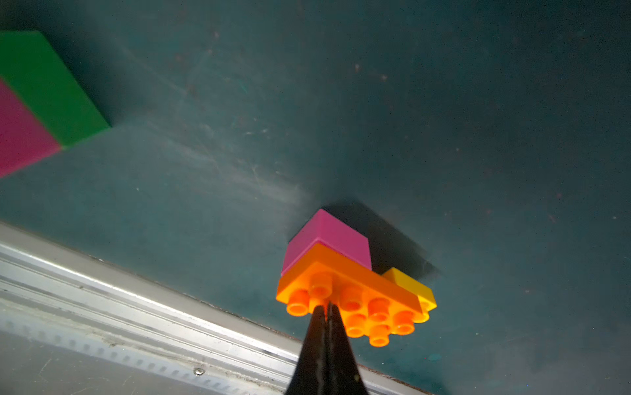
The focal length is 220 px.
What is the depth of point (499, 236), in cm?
11.0
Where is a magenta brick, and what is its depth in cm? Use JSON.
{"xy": [325, 231], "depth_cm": 9.7}
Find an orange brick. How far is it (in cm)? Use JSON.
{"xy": [382, 310], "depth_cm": 9.1}
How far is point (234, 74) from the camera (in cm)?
7.8
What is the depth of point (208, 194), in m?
0.107
